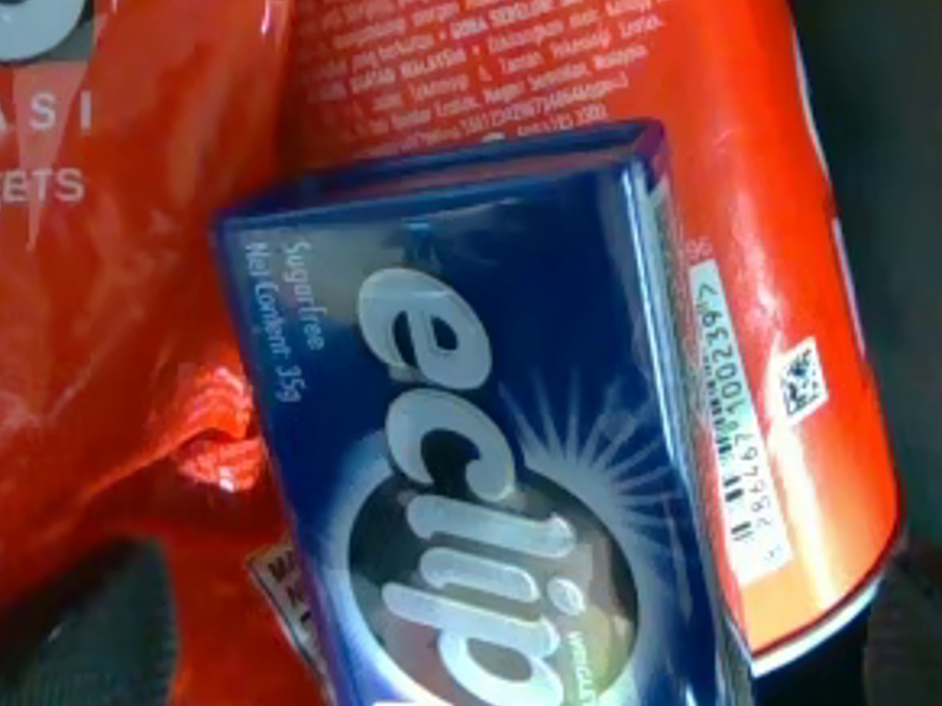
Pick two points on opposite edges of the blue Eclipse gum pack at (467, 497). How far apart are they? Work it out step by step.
Real size ≈ 3.4 cm
Edges: (294, 525), (687, 462)
Size in the image = sqrt((687 - 294)^2 + (525 - 462)^2) = 398 px
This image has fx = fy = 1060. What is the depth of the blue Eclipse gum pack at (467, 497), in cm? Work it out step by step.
Depth = focal length * real size / size in the image = 1060 * 3.4 / 398 = 9.1 cm
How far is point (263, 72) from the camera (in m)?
0.096
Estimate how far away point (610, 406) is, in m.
0.085
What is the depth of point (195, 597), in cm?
10.2
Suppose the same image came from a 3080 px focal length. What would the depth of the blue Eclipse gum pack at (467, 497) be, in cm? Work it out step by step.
Depth = focal length * real size / size in the image = 3080 * 3.4 / 398 = 26.3 cm
